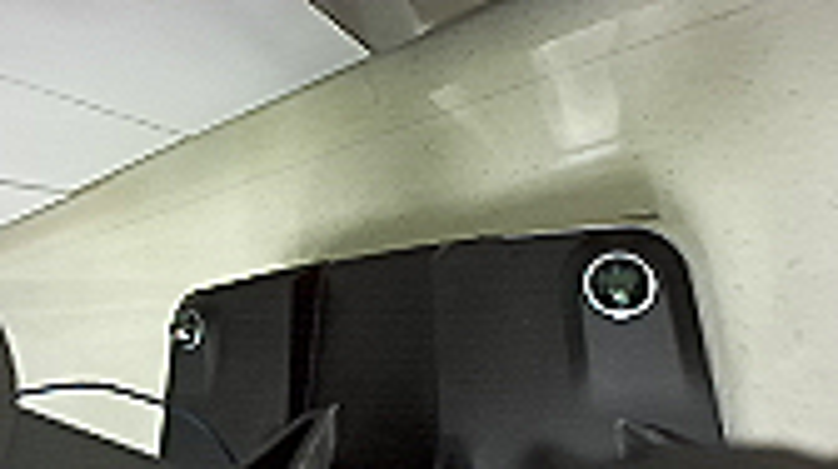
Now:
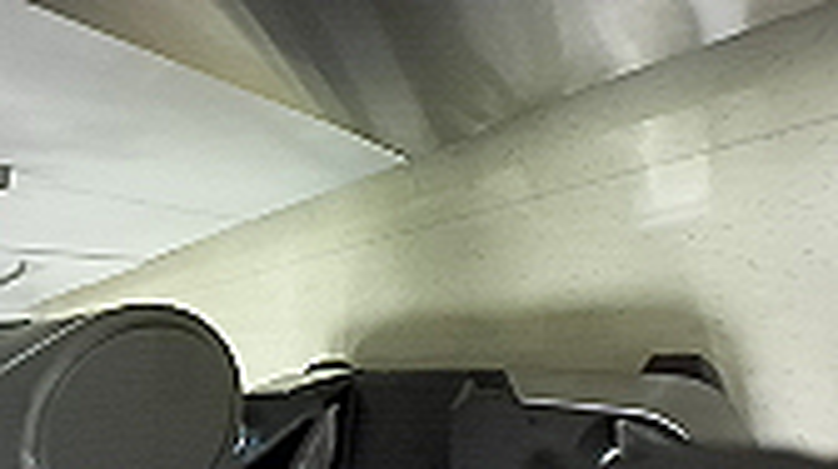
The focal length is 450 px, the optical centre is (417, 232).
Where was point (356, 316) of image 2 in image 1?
[312, 231]
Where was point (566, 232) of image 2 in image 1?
[526, 124]
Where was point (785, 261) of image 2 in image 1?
[727, 133]
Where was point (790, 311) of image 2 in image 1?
[731, 177]
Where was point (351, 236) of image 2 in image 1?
[304, 151]
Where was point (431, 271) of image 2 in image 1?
[391, 177]
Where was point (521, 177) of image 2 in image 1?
[481, 75]
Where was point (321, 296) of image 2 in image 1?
[273, 216]
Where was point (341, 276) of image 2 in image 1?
[295, 193]
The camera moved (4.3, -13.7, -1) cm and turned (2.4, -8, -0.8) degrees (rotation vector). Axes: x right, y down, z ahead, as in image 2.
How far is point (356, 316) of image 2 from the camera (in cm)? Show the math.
Match in image 1: (312, 231)
Lens distortion: small
Without the rotation = (312, 231) rotated by (-2.4, 8, 0.8) degrees = (376, 249)
Parallax in y = 249 - 316 = -67 px
Pixels from centre = 249 - 232 = 17 px
Depth = (focal length * move down - pixels from centre * move ahead) / parallax = (450 * (-13.7) - 17 * (-1)) / (-67) = (-6165 - (-17)) / (-67) = -6148 / (-67) = 91.8 cm
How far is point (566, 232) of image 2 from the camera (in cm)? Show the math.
Match in image 1: (526, 124)
Lens distortion: small
Without the rotation = (526, 124) rotated by (-2.4, 8, 0.8) degrees = (595, 141)
Parallax in y = 141 - 232 = -91 px
Pixels from centre = 141 - 232 = -91 px
Depth = (focal length * move down - pixels from centre * move ahead) / parallax = (450 * (-13.7) - (-91) * (-1)) / (-91) = (-6165 - 91) / (-91) = -6256 / (-91) = 68.7 cm
